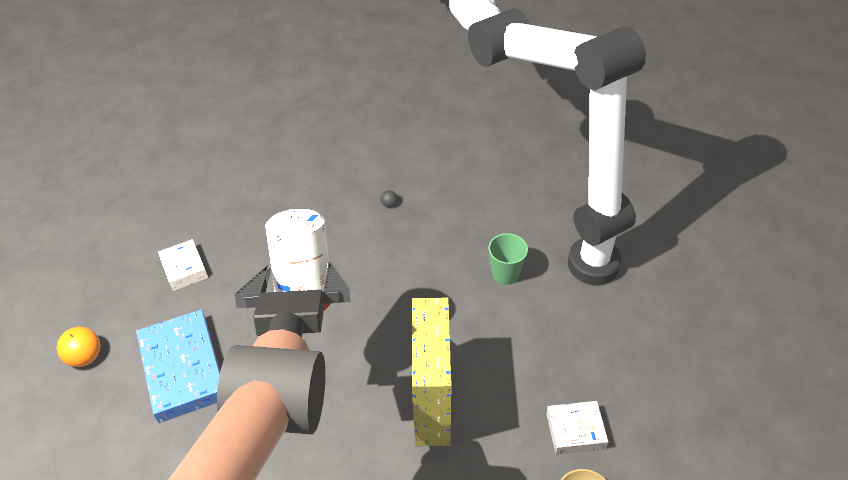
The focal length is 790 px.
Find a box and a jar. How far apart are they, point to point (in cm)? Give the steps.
Box: pixel (576, 427), depth ~ 131.1 cm
Jar: pixel (298, 250), depth ~ 112.5 cm
Difference in the image plane ~ 52.4 cm
Depth difference = 131.1 - 112.5 = 18.6 cm
Straight-line distance = sqrt(difference in the image plane**2 + depth difference**2) = sqrt(52.4**2 + 18.6**2) = 55.6 cm
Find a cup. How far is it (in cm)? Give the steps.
Position in the image: (507, 252)
Edges: (497, 281), (512, 234)
Apparent span = sqrt((512 - 497)**2 + (281 - 234)**2) = 49 px
Actual span ~ 9.4 cm
Distance from the camera = focal length * actual span / apparent span = 790 * 9.4 / 49 = 151.6 cm
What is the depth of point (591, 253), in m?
1.49
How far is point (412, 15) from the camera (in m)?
2.11
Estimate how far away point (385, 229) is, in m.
1.63
